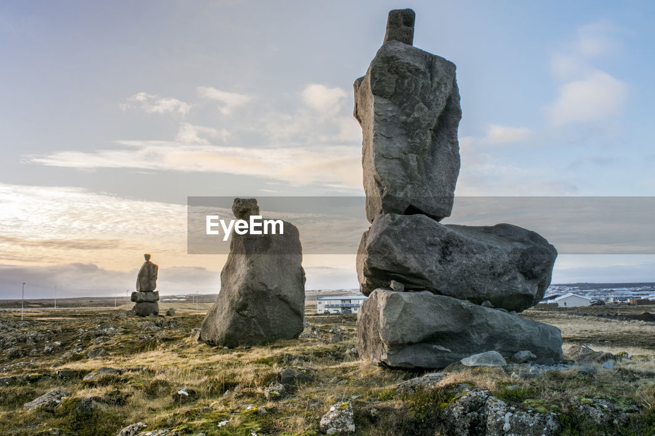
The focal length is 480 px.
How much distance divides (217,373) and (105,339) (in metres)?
12.8

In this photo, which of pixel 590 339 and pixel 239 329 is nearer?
pixel 239 329

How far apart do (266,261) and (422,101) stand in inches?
377

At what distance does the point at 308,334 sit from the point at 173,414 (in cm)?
1260

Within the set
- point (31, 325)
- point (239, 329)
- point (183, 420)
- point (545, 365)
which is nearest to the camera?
point (183, 420)

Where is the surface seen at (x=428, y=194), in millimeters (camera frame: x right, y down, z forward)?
(2897, -678, 14083)

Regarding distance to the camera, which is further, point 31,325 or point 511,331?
point 31,325

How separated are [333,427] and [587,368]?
18.9 feet

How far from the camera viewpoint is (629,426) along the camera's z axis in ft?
22.4

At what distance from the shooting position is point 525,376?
946 cm

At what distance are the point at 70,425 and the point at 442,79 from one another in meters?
13.1

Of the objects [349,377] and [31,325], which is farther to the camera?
[31,325]

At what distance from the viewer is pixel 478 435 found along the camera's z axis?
754 cm

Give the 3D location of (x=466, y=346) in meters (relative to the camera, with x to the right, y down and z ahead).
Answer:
(3.44, 3.21, 12.18)

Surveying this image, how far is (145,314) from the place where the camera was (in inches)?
1598

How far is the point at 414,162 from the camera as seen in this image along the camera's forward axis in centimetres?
1392

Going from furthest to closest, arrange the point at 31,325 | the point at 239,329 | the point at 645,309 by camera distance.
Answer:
the point at 645,309, the point at 31,325, the point at 239,329

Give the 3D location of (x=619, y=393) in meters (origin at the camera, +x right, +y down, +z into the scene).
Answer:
(4.65, 2.80, 7.90)

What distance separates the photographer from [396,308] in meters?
11.7

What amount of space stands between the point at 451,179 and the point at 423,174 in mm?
1039

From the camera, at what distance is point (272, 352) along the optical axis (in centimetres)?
1743

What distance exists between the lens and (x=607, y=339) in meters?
27.8

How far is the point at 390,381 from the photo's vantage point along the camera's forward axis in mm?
11204
